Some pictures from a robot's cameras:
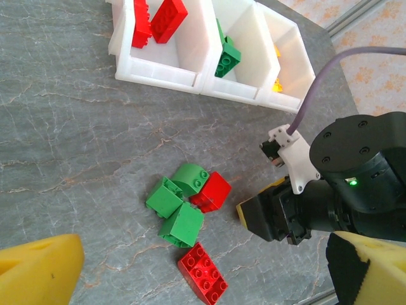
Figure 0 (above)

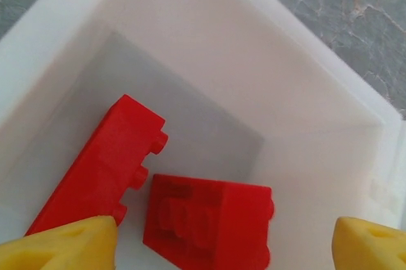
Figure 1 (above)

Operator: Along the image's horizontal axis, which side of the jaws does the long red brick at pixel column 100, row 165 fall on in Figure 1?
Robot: Left
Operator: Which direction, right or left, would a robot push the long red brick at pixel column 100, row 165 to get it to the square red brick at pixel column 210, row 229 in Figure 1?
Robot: Right
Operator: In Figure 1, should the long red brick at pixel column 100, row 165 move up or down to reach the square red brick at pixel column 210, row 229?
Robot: Down
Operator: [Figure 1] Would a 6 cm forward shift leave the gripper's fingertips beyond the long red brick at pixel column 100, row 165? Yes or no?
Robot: Yes
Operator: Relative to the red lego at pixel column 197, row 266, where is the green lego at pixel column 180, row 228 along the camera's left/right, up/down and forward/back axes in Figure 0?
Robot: 1.7 cm to the left, 4.6 cm up, 1.0 cm back
